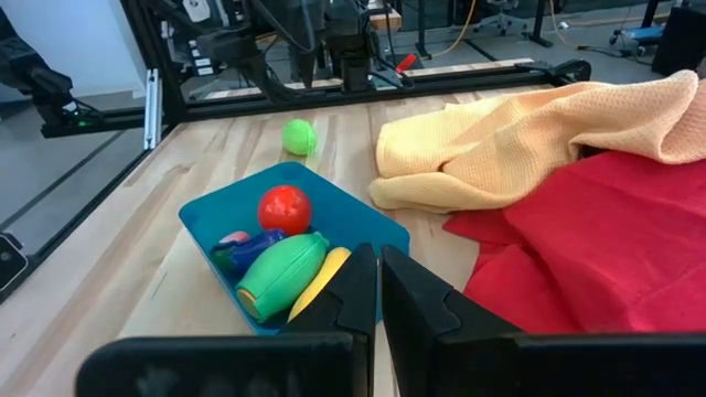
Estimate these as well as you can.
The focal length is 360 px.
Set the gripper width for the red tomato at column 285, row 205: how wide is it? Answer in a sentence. The real width of the red tomato at column 285, row 205 is roughly 4.9 centimetres.
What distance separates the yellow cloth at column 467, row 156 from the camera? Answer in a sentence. The estimated depth of the yellow cloth at column 467, row 156 from the camera is 36.2 centimetres.
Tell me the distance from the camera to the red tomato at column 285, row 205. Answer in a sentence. Judging by eye, the red tomato at column 285, row 205 is 33.1 centimetres from the camera.
